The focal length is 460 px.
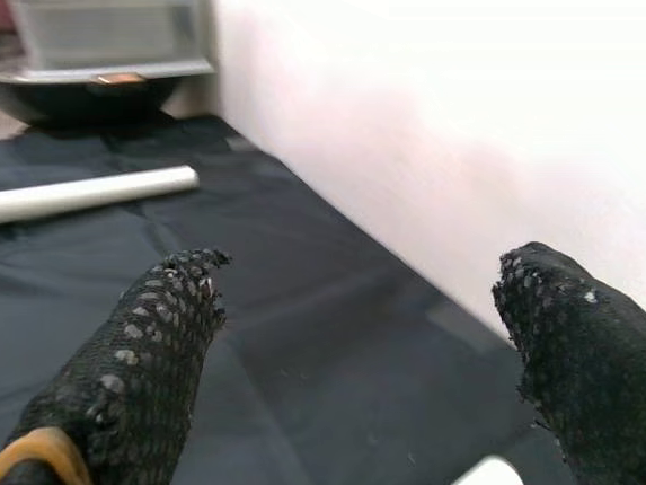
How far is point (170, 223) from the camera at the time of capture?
1.676 ft

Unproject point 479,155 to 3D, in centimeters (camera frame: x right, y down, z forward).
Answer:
(12.2, -6.8, 35.4)

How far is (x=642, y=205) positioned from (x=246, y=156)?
54.9 centimetres

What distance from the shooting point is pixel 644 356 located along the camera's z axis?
0.064 m

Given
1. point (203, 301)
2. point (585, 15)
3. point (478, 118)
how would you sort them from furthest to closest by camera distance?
point (478, 118), point (585, 15), point (203, 301)

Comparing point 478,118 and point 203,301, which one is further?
point 478,118

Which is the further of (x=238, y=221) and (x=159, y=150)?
(x=159, y=150)

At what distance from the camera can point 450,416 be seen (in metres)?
0.304

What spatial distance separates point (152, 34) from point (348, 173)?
45.1 centimetres

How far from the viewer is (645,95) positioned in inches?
9.90

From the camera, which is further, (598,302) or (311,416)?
(311,416)

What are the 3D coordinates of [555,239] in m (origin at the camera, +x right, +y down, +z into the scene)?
(0.161, -0.002, 0.317)

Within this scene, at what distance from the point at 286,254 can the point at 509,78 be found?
25.7cm

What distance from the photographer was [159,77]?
72.9 cm

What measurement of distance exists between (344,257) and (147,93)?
1.598 ft

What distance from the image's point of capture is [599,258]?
0.968ft

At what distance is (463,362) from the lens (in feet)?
1.139

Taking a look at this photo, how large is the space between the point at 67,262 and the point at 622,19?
477 mm

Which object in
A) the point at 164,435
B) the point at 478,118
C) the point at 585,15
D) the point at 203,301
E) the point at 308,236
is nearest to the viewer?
the point at 164,435

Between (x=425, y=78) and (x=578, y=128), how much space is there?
0.455 ft

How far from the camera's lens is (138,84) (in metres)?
0.705

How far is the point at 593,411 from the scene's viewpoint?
70 mm

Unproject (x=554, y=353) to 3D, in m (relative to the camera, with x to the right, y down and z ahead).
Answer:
(0.040, 0.019, 0.079)
